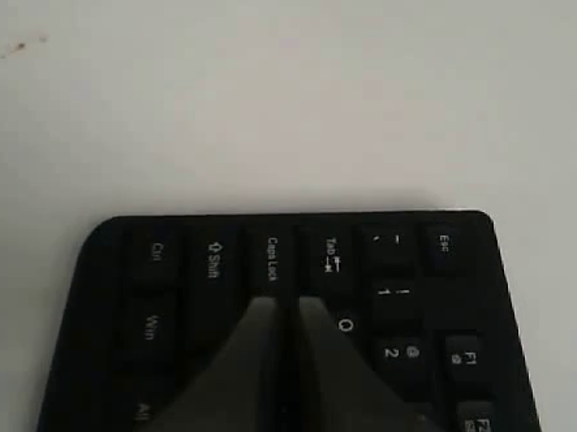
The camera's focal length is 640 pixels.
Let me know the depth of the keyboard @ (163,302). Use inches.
about 7.6 inches
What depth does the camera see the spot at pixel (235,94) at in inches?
about 10.2 inches
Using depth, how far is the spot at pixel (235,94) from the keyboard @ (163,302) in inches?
about 4.0 inches
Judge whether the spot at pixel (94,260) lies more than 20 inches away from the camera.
no
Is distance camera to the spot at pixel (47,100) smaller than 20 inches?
yes
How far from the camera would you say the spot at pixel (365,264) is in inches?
about 8.1 inches
